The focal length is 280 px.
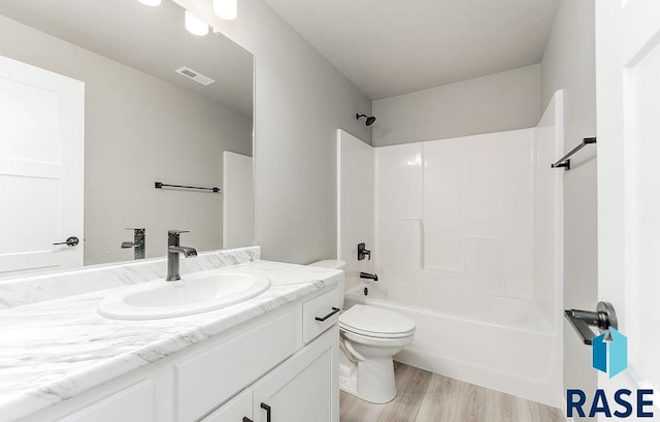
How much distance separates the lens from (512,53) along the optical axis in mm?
2154

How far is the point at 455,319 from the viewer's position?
1.95m

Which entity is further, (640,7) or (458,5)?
(458,5)

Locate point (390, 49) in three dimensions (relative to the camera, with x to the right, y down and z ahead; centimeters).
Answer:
(46, -123, 210)

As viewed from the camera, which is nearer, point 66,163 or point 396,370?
point 66,163

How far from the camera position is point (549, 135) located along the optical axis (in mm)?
1835

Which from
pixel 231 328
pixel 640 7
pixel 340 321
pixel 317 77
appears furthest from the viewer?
pixel 317 77

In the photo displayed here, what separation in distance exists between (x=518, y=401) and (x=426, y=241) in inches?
53.1

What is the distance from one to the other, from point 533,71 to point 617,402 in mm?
2655

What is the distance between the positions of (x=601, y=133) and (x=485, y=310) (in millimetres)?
2215

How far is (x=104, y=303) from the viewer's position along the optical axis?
2.41ft

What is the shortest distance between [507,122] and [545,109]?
330 millimetres

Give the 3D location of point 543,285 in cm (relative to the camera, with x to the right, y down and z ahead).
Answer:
(155, 54, 200)

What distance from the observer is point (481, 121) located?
256 centimetres

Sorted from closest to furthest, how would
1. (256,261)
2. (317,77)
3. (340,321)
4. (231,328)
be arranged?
(231,328)
(256,261)
(340,321)
(317,77)

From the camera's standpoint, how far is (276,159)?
1.69 meters

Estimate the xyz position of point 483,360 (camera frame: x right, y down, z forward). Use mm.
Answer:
(1025, 1000, 1850)

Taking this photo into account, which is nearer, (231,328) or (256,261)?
(231,328)

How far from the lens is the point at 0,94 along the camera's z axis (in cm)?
76

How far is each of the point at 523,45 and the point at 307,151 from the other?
1790 millimetres

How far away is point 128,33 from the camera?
1060mm

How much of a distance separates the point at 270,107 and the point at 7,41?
1040 mm

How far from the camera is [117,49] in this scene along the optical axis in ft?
3.34
